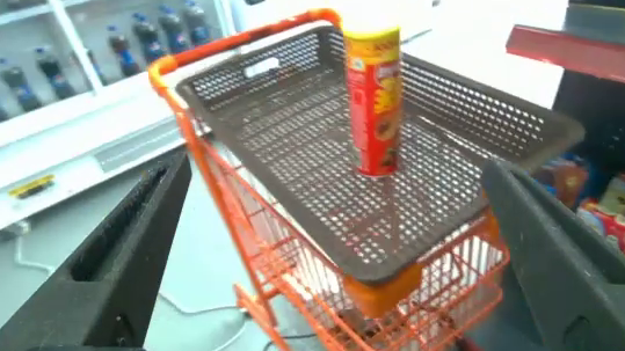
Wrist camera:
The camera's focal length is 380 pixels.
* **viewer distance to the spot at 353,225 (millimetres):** 513
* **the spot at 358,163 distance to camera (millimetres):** 554
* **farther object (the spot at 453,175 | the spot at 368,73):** spot at 453,175
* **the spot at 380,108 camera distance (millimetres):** 474
